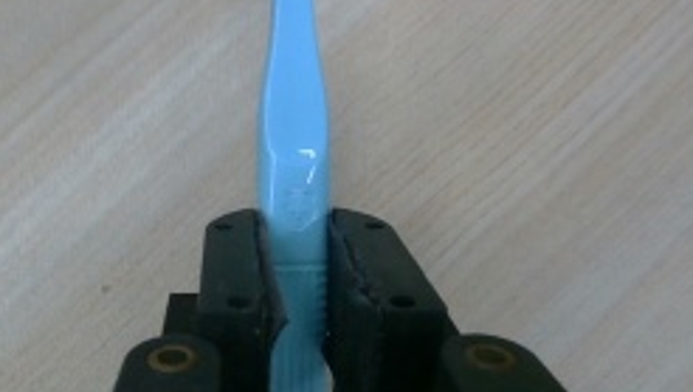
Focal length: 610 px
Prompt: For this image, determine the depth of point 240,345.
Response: It's roughly 7.3 centimeters from the lens.

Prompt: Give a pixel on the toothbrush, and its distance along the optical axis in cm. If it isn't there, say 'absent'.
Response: 294,181, 9.6 centimeters

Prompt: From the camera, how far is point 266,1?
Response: Roughly 13.2 centimeters.

